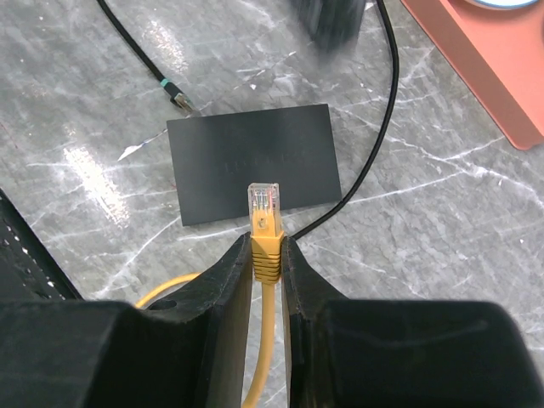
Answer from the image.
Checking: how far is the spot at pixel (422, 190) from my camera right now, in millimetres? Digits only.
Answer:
382
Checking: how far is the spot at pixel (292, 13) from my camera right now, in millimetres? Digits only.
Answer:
358
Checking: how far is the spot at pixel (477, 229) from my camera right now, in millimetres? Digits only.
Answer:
395
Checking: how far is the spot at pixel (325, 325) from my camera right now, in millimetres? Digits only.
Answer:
33
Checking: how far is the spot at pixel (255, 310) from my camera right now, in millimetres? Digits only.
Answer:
346
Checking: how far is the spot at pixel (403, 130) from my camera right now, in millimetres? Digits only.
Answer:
379
